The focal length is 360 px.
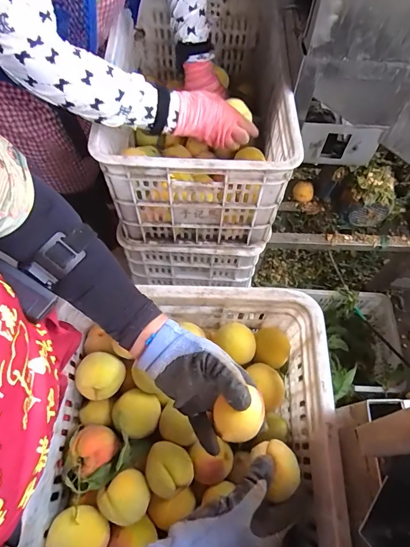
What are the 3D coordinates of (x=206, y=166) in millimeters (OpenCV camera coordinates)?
(4, -176, 588)

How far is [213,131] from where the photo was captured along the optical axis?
635 mm

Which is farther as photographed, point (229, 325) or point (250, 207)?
point (250, 207)

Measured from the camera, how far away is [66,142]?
0.846 m

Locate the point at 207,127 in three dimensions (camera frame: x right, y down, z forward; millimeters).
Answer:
(5, -255, 628)

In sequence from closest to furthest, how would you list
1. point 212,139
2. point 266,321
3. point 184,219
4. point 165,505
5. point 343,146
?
point 165,505
point 266,321
point 212,139
point 184,219
point 343,146

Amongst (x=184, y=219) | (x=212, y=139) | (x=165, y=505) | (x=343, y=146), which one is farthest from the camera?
(x=343, y=146)

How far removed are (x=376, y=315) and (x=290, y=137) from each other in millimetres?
900

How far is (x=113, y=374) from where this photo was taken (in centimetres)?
49.1

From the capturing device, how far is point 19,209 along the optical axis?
32.9cm

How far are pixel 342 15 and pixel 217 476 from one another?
70.2cm

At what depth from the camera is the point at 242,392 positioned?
35.1cm

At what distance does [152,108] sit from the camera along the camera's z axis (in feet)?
1.892

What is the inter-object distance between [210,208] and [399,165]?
0.972m

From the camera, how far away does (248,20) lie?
83.0cm

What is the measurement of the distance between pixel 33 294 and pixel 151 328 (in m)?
0.122

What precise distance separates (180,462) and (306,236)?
0.885m

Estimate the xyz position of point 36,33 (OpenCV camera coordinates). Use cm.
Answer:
(-20.9, -29.8, 46.3)

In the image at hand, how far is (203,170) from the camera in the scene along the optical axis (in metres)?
0.597

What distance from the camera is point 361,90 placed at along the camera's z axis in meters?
0.677

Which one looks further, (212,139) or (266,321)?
(212,139)

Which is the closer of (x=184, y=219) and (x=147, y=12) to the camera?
(x=184, y=219)

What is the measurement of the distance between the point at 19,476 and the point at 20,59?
0.483 metres
